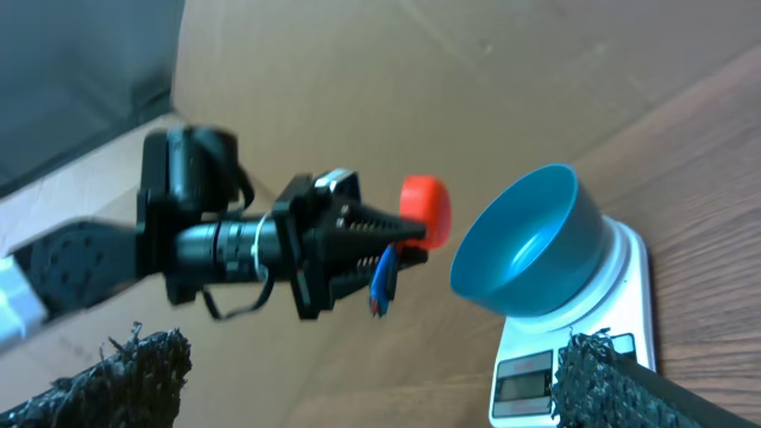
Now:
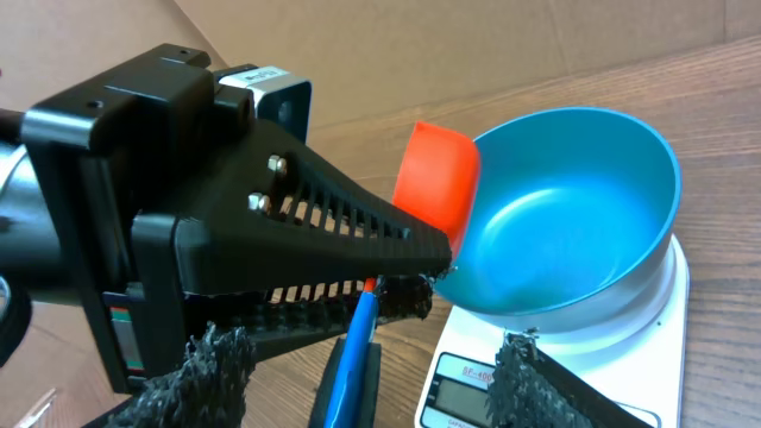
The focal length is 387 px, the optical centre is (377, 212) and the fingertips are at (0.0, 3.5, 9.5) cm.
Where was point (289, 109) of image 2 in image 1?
[348, 187]
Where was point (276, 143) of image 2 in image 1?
[342, 200]
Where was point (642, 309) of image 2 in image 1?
[607, 272]
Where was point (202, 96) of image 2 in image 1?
[312, 192]
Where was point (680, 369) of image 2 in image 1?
[643, 303]
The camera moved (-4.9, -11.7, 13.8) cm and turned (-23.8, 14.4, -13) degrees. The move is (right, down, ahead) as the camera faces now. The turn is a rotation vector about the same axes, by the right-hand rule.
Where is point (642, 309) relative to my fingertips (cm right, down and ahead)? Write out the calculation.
In image 1: (607, 272)
Lens distortion: small
Corrected for the turn = (607, 272) rotated by (23.8, -14.4, 13) degrees = (491, 147)
Shift in y = 147 - 309 = -162 px
Pixels from centre = 147 - 212 = -65 px
Depth = (focal length · move down - pixels from centre · move ahead) / shift = (387 · (-11.7) - (-65) · 13.8) / (-162) = (-4527.9 - (-897)) / (-162) = -3630.9 / (-162) = 22.4 cm
Right of the camera ≈ 15.6 cm
Down from the camera ≈ 5.7 cm
Offset = (right, down, depth) - fingertips = (15.6, 5.7, 22.4) - (0.0, 3.5, 9.5) = (15.6, 2.2, 12.9) cm
Between the fingers? no
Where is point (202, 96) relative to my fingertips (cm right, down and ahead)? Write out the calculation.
In image 1: (312, 192)
Lens distortion: small
Corrected for the turn = (312, 192) rotated by (23.8, -14.4, 13) degrees = (217, -23)
Shift in y = -23 - 96 = -119 px
Pixels from centre = -23 - 212 = -235 px
Depth = (focal length · move down - pixels from centre · move ahead) / shift = (387 · (-11.7) - (-235) · 13.8) / (-119) = (-4527.9 - (-3243)) / (-119) = -1284.9 / (-119) = 10.8 cm
Right of the camera = (x - centre x) · depth / focal length = (202 - 377) · 10.8 / 387 = -4.9 cm
Down from the camera = (y - centre y) · depth / focal length = (96 - 212) · 10.8 / 387 = -3.2 cm
Offset = (right, down, depth) - fingertips = (-4.9, -3.2, 10.8) - (0.0, 3.5, 9.5) = (-4.9, -6.7, 1.3) cm
Between the fingers? no
